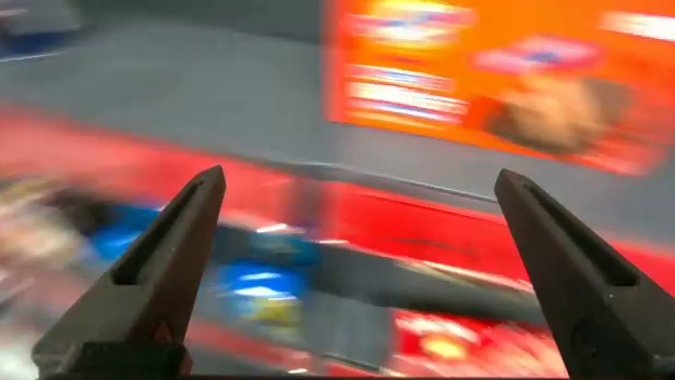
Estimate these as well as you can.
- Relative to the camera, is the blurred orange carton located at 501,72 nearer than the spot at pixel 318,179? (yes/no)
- yes
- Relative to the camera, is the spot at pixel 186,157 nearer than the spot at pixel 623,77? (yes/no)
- no
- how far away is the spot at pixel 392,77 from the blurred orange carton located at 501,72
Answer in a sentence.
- From the blurred orange carton located at 501,72 to the spot at pixel 392,77 it is 5.7 centimetres.
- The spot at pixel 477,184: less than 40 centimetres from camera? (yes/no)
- yes
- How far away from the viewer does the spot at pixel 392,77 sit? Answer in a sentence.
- In this image, the depth of the spot at pixel 392,77 is roughly 20.2 centimetres.
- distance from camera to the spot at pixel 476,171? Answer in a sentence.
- In camera coordinates, the spot at pixel 476,171 has a depth of 20.7 centimetres.
